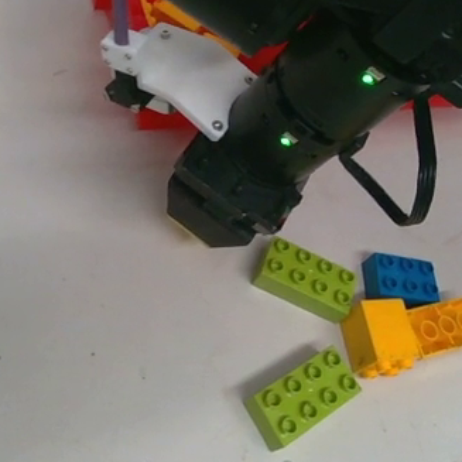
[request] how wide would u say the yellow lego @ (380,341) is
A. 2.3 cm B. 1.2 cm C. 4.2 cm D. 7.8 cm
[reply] C
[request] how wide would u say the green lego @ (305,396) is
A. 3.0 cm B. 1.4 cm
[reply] A
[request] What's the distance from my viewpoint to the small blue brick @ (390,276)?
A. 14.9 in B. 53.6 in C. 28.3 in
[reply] A
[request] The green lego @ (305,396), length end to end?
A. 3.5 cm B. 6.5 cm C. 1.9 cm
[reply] B
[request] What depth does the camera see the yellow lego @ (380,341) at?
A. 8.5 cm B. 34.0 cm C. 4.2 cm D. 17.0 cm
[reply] B
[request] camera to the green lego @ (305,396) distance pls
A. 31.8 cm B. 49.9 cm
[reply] A
